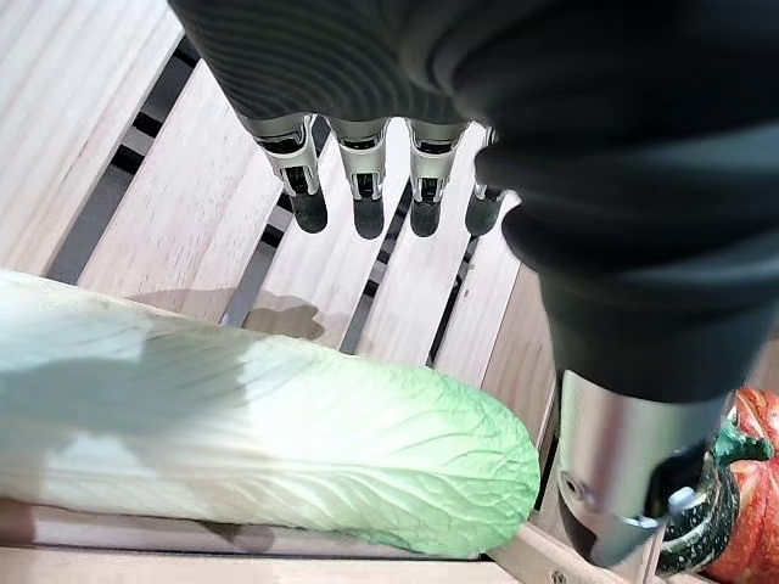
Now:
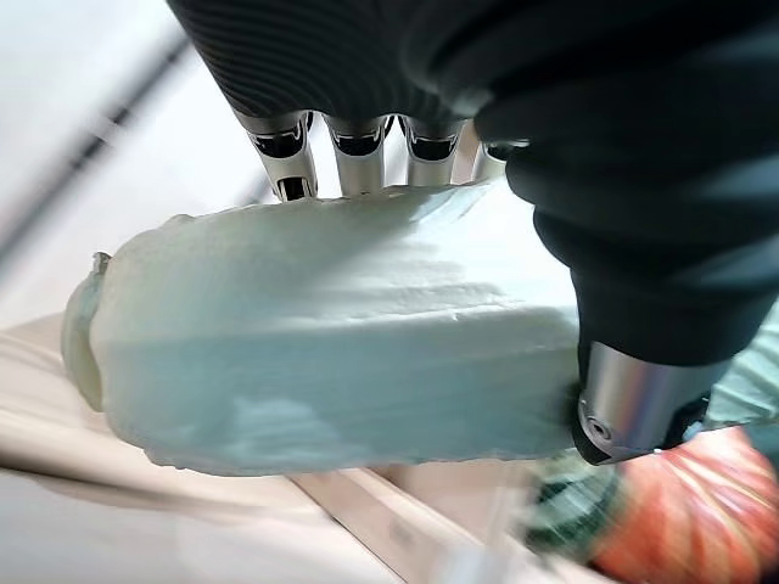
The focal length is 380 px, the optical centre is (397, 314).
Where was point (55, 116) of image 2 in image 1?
[241, 255]
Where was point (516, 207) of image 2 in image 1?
hidden
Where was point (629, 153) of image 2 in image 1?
on the gripper
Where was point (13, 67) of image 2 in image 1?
[209, 224]
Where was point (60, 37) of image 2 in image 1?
[237, 191]
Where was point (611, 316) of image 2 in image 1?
on the gripper
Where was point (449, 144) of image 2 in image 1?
on the gripper
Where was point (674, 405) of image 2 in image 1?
on the gripper
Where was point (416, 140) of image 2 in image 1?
on the gripper
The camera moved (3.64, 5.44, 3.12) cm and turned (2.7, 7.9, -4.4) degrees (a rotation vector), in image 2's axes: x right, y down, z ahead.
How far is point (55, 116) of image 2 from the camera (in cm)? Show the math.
In image 1: (241, 255)
Lens distortion: small
Without the rotation = (241, 255) rotated by (-2.7, -7.9, 4.4) degrees = (182, 255)
Parallax in y = 255 − 116 = 139 px
Pixels from centre = 255 − 314 = -59 px
Depth = (focal length × move down − pixels from centre × move ahead) ÷ parallax = (380 × 5.44 − (-59) × 3.12) ÷ 139 = (2067.2 − (-184.08)) ÷ 139 = 2251.28 ÷ 139 = 16.2 cm
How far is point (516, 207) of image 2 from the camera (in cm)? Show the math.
In image 1: hidden, so can't triangulate
Depth ≈ 10.7 cm
